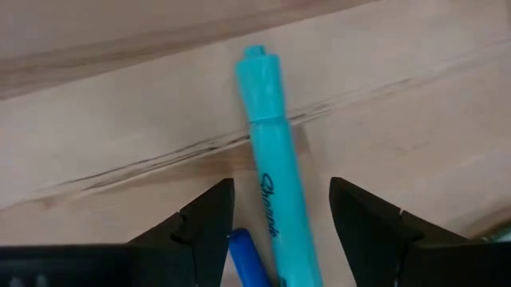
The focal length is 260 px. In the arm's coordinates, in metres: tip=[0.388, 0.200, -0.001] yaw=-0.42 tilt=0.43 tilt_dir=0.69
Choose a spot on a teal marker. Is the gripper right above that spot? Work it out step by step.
Teal marker: at (275, 191)
Where the gripper would land: (285, 187)
Error right in the image: about -0.005 m
Error up in the image: about -0.001 m
Image right, in the arm's axes = (cos(yaw), sin(yaw)) = (cos(-0.42), sin(-0.42)) = (0.913, -0.408)
Image up, in the arm's axes = (-sin(yaw), cos(yaw)) = (0.408, 0.913)
Move = error right * image right + error up * image up = -0.005 * (0.913, -0.408) + (-0.001) * (0.408, 0.913) = (-0.005, 0.001) m
Target = tip + move = (0.388, 0.200) + (-0.005, 0.001) = (0.383, 0.201) m
Distance to move = sqrt((-0.005)^2 + 0.001^2) = 0.005 m
Lined up (within 0.02 m)? 0.005 < 0.02, so yes
